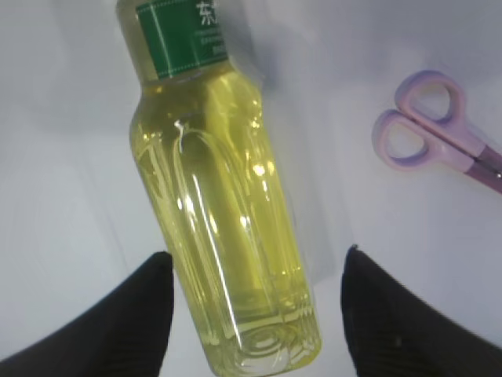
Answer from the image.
In this wrist-cam shot, is the bottle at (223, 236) right of the fingers? Answer yes or no.
Answer:
no
Forward gap along the approach axis between gripper tips and the bottle? I need it in m. Tell me briefly.
Answer:
Close to 0.048 m.
